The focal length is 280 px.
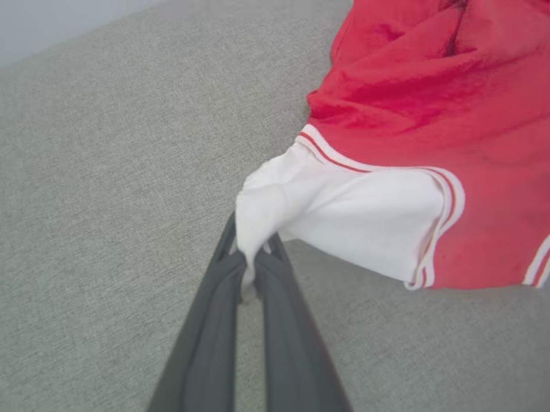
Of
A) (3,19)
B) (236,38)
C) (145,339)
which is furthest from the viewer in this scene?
(3,19)

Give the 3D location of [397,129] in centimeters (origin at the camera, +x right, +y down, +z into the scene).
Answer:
(9.3, -5.9, 21.6)

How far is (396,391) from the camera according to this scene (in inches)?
6.82

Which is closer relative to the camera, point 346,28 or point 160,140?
point 160,140

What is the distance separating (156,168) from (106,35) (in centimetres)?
20.2

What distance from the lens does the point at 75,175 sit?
0.21 metres

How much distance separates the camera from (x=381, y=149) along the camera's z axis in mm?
204

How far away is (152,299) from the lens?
0.590 feet

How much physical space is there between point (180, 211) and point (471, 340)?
0.696 feet

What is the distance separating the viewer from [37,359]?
0.546 ft

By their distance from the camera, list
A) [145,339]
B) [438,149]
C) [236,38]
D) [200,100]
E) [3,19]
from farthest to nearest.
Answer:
[3,19] > [236,38] > [200,100] > [438,149] > [145,339]

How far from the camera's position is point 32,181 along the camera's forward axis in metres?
0.21

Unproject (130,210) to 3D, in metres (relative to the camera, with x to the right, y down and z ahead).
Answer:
(-0.106, 0.004, 0.200)

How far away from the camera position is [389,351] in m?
0.18

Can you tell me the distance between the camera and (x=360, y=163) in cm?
19.2

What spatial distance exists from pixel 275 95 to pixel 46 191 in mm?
201

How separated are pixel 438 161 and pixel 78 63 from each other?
345mm

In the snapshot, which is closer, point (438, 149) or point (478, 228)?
point (478, 228)

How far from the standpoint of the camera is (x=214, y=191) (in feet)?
0.68

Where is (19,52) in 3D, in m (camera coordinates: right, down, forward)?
(-0.392, -0.235, 0.386)

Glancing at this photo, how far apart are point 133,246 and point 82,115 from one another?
14.0 cm

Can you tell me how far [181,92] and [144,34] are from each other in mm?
109

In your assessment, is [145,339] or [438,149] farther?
[438,149]
